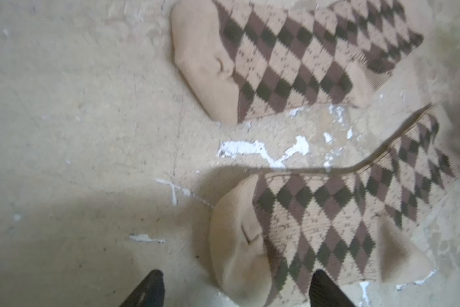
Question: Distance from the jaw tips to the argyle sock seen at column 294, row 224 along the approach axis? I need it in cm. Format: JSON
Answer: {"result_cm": 4.4}

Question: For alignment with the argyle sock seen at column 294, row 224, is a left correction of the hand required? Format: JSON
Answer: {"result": false}

